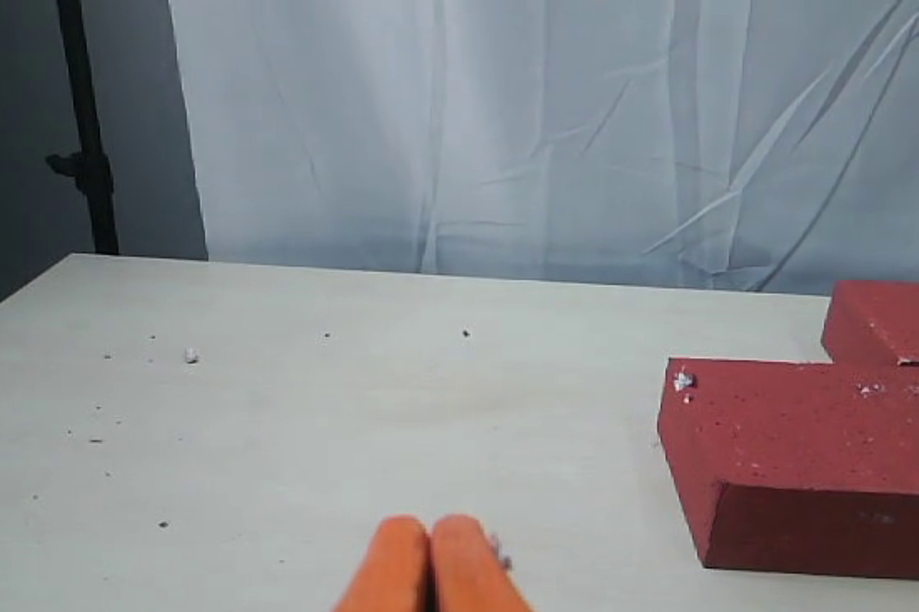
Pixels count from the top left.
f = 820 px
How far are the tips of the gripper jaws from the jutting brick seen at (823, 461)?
33 cm
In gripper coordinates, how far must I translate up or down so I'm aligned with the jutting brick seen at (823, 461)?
11 cm down
